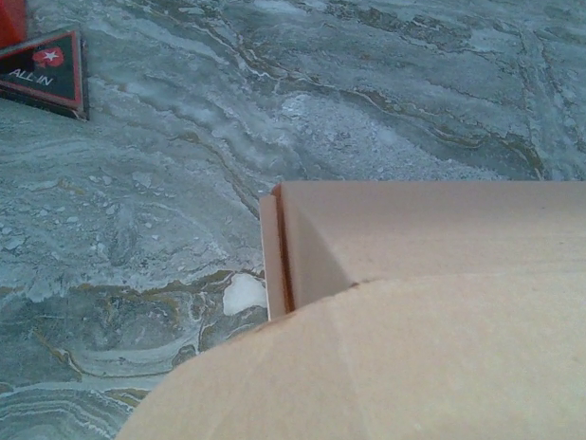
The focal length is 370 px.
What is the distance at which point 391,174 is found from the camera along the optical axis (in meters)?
0.206

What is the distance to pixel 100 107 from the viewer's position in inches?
7.76

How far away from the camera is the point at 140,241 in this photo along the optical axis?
0.533 feet

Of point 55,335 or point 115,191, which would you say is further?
point 115,191

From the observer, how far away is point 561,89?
0.279m

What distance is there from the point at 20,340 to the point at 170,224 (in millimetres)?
69

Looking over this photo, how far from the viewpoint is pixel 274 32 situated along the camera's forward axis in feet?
0.837

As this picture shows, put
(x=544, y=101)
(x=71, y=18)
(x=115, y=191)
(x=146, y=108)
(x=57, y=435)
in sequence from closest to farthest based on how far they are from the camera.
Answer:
(x=57, y=435) < (x=115, y=191) < (x=146, y=108) < (x=71, y=18) < (x=544, y=101)

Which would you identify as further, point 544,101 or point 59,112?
point 544,101

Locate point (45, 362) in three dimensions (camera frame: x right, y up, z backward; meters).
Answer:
(-0.088, -0.051, -0.133)

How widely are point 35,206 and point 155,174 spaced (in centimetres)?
5.2

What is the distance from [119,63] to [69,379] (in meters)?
0.171

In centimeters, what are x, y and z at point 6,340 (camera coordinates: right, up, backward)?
(-10.4, -4.4, -13.5)

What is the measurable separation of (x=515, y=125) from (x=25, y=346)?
293 mm

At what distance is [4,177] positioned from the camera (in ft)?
0.549

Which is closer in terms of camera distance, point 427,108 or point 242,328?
point 242,328

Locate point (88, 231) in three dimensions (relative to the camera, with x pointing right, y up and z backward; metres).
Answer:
(-0.088, -0.005, -0.161)

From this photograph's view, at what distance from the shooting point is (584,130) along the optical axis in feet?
0.842

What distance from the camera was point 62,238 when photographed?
157 millimetres

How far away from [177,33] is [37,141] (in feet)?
0.367

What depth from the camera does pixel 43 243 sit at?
0.509 ft

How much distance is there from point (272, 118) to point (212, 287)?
0.106 metres

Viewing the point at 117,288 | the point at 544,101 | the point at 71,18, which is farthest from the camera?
the point at 544,101
